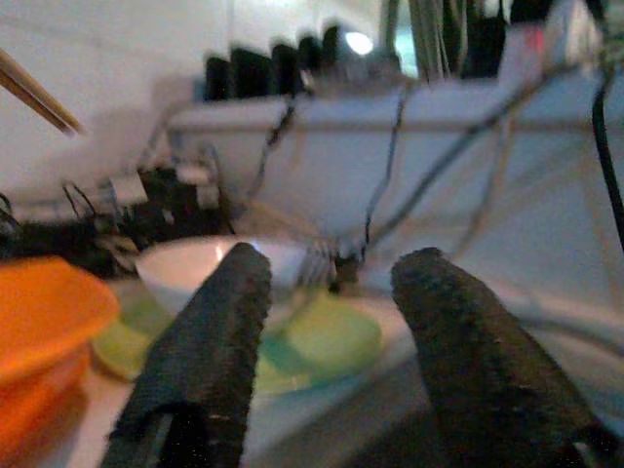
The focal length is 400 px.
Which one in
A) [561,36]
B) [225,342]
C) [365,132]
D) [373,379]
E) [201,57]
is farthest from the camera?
[201,57]

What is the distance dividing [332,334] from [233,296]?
273mm

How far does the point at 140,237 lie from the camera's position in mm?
589

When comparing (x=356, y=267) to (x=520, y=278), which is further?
(x=356, y=267)

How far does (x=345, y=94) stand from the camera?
47.3 cm

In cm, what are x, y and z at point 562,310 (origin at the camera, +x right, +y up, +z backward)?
(22.8, -7.1, -35.2)

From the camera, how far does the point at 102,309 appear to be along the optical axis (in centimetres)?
23.8

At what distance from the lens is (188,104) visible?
0.794m

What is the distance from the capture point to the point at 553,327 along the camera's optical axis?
1.165ft

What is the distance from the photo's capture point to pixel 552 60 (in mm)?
343

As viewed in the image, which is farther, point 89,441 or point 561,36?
point 561,36

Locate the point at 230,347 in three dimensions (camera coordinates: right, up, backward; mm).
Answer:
(-14, -19, -65)

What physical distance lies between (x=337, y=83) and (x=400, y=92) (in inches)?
2.81

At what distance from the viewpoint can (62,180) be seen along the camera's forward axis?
0.659 meters

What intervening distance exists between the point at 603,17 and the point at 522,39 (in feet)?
0.229

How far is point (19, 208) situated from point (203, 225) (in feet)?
0.972

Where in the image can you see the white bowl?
[190,263]

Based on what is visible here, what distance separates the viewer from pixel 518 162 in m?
0.356
